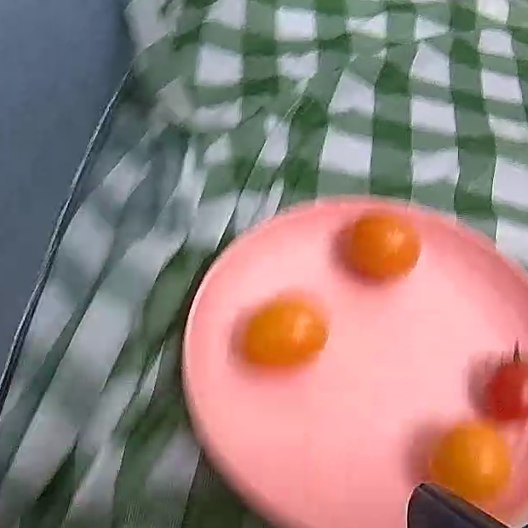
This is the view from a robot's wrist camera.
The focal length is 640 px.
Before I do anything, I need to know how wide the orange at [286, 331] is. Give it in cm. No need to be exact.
4 centimeters
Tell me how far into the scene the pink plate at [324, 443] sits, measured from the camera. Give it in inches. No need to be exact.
11 inches
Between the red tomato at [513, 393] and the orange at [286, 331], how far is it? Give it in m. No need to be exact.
0.12 meters
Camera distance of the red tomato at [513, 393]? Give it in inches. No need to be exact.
11 inches
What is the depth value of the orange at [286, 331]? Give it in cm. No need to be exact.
29 centimeters
